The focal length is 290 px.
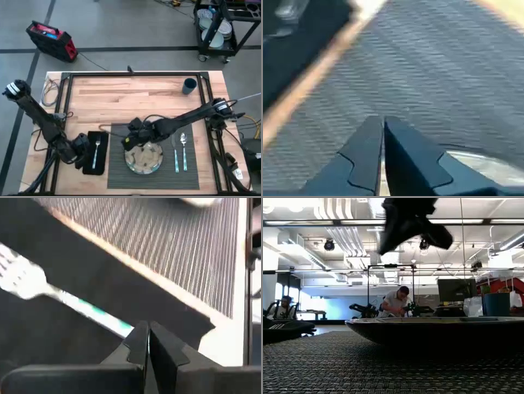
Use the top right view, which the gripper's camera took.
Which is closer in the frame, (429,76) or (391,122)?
(391,122)

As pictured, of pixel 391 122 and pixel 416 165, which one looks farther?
pixel 391 122

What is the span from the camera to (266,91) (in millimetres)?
274

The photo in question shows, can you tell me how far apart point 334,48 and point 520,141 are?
171 millimetres

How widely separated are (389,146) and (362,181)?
0.03 m

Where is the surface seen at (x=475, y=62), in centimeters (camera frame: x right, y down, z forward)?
(6.4, -2.8, 23.9)

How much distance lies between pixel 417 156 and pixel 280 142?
22.5 cm

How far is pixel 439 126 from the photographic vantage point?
23.7 centimetres

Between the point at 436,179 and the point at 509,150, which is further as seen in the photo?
the point at 509,150

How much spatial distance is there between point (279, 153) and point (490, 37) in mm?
208

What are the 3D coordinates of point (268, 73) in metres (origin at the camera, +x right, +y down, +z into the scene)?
(-0.122, -0.023, 0.277)

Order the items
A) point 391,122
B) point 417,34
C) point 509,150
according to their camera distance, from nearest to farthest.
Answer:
point 391,122 < point 509,150 < point 417,34

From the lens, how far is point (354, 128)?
9.99 inches

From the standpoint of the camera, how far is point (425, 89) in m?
0.24

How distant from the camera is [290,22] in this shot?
0.28 meters

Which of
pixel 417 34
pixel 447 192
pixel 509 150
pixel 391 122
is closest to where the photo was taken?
pixel 447 192

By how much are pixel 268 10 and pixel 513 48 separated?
235 mm

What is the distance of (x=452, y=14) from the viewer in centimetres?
25.0

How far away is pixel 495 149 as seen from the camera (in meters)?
0.23

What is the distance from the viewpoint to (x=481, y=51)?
0.24 meters

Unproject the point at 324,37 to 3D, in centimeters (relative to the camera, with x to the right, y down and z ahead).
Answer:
(-6.5, -5.7, 26.9)

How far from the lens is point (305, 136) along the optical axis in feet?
0.86
